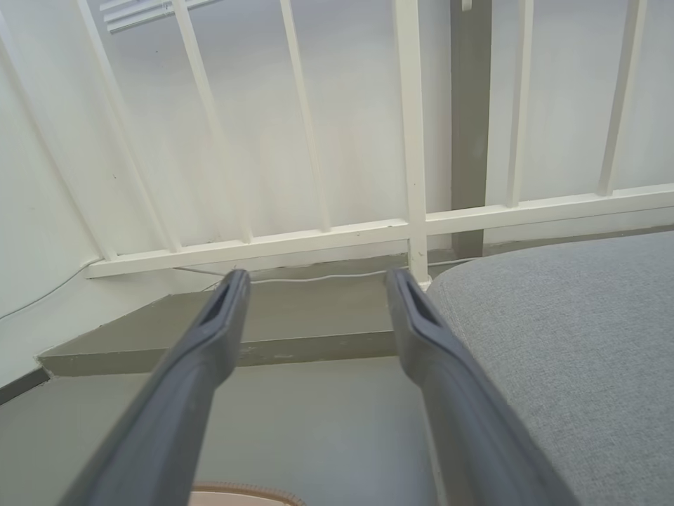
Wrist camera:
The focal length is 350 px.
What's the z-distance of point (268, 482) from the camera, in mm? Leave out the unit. 544
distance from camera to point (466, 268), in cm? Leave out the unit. 45.3
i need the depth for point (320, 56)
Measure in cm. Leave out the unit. 83.4
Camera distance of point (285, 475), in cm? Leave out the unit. 55.3
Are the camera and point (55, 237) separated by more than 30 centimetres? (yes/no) Yes.
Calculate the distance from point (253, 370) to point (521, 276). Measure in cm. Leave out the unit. 59.7
